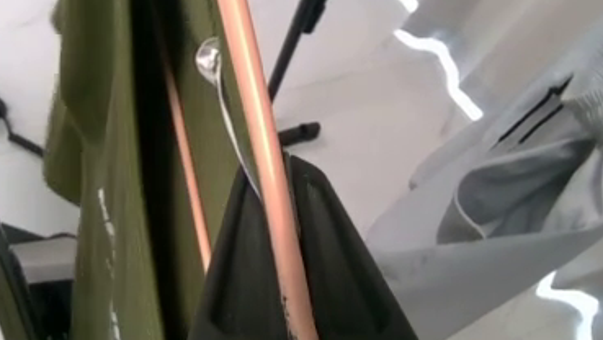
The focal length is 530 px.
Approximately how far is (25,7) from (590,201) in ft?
4.518

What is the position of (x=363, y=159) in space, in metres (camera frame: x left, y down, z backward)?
(-0.162, -0.029, -1.447)

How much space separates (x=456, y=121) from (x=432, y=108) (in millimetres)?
78

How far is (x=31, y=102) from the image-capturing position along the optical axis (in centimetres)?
121.6

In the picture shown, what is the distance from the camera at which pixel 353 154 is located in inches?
56.86

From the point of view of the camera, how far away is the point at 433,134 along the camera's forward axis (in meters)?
1.540

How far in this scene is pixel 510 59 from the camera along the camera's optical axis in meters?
1.451

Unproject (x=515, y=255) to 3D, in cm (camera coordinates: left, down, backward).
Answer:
(-17.3, 7.0, -45.1)

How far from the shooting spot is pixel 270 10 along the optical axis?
1571 millimetres

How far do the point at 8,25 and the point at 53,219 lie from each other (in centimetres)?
54.5

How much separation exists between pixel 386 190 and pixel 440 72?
453mm

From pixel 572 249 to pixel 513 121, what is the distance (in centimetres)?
18.3

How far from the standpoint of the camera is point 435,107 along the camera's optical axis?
158.8 centimetres

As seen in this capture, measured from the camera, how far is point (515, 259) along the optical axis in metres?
0.453

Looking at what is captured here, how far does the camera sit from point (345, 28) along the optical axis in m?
1.625

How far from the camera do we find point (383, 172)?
1.447m

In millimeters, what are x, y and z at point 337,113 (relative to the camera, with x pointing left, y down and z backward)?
(-95, -157, -1489)

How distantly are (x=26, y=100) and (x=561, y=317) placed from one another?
1442mm
